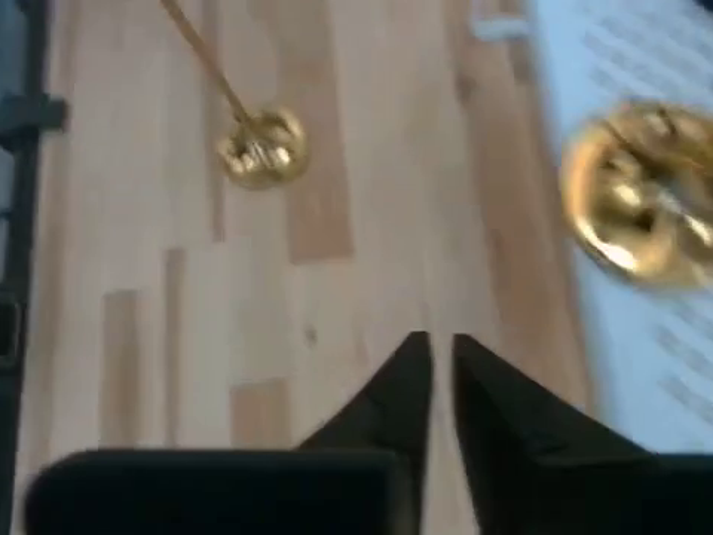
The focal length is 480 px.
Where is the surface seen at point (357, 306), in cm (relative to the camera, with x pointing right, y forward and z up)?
(0.1, 32.0, -2.6)

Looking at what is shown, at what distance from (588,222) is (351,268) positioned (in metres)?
0.204

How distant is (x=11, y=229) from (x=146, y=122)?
0.408 ft

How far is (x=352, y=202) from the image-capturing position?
0.341m

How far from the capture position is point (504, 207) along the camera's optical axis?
12.69 inches

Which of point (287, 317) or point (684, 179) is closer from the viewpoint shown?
point (684, 179)

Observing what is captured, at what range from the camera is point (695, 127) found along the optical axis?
0.473ft

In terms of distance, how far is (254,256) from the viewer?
34.1 centimetres

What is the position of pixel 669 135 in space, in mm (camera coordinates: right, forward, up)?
(98, 143, 41)

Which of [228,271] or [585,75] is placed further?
[228,271]

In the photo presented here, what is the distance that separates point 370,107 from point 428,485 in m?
0.261

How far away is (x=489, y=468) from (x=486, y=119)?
0.310m

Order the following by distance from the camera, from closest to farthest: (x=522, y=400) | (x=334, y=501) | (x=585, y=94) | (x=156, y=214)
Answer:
(x=334, y=501) → (x=522, y=400) → (x=585, y=94) → (x=156, y=214)

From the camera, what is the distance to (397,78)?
36.2cm

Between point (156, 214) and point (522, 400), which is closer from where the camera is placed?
point (522, 400)

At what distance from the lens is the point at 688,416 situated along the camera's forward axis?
135 millimetres

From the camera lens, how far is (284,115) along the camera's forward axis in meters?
0.358

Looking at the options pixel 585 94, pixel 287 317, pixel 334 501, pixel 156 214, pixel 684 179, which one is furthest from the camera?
pixel 156 214

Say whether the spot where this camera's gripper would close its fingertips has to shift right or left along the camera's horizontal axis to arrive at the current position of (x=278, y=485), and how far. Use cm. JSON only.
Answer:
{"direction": "left", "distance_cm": 2.6}

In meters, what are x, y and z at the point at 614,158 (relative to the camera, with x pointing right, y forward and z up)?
(0.079, 0.142, 0.034)

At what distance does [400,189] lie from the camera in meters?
0.338

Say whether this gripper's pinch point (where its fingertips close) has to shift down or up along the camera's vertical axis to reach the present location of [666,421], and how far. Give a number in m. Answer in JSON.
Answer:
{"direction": "down", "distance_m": 0.027}

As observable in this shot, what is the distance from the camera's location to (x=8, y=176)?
0.388 metres

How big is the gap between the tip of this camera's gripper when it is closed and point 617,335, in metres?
0.071

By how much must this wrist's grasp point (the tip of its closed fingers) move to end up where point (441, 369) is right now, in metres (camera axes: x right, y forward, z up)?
(0.034, 0.193, -0.045)

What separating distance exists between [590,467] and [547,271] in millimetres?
282

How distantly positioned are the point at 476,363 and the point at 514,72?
325 millimetres
